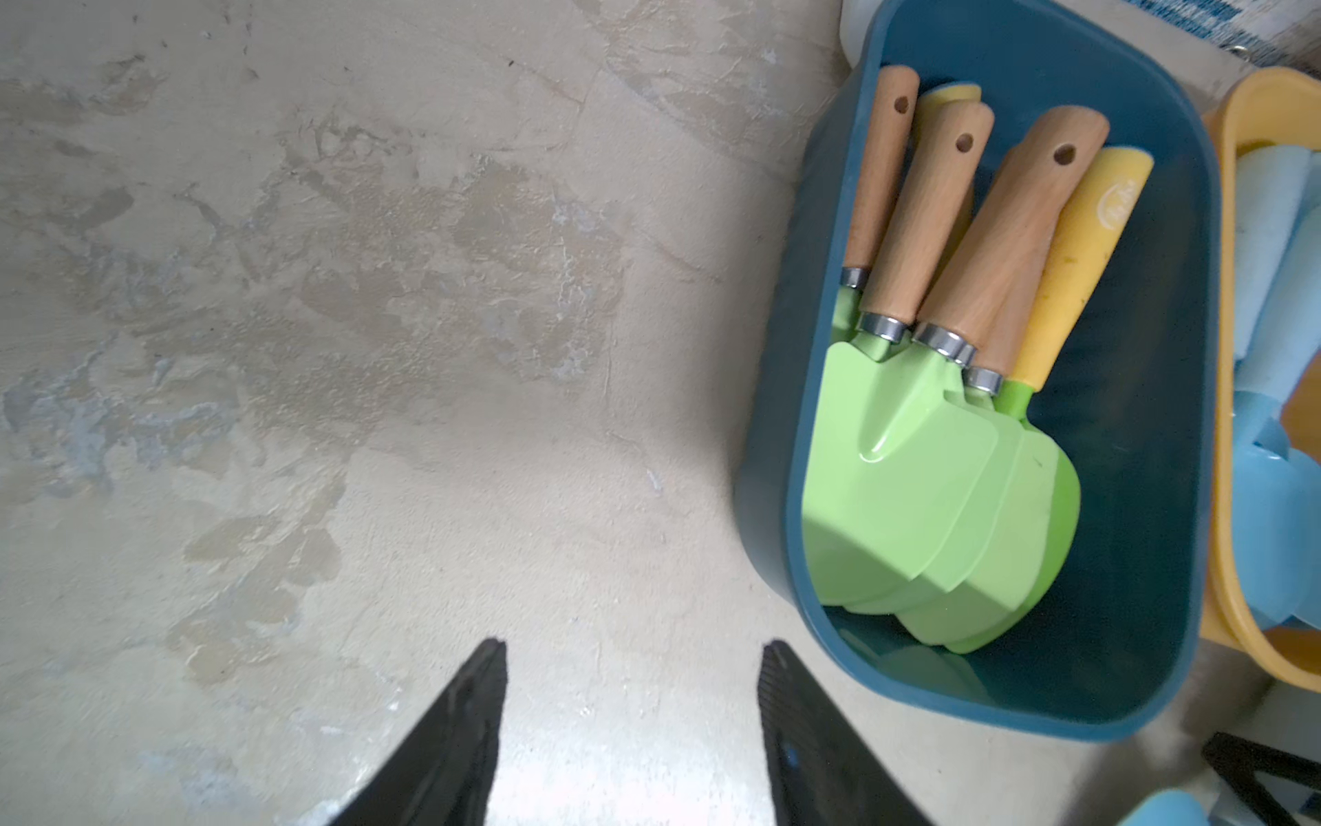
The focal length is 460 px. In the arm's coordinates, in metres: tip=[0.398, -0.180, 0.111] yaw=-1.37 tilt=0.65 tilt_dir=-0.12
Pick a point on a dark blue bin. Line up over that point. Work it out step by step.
Dark blue bin: pixel (1080, 675)
Where the gripper would land: (587, 572)
Gap right in the image ≈ 0.174 m
Gap up in the image ≈ -0.033 m
Image right, in the arm's axes = (cos(yaw), sin(yaw)) = (cos(-1.37), sin(-1.37)) = (0.199, -0.980)
Image up, in the arm's axes = (-sin(yaw), cos(yaw)) = (0.980, 0.199)
Move = gap right * image right + gap up * image up = 0.174 * (0.199, -0.980) + (-0.033) * (0.980, 0.199) = (0.002, -0.177) m
Goal = tip + move = (0.398, -0.180) + (0.002, -0.177) = (0.400, -0.357) m
Length of the move = sqrt(0.002^2 + (-0.177)^2) = 0.177 m
Already lined up (within 0.02 m)? 0.177 >= 0.02, so no
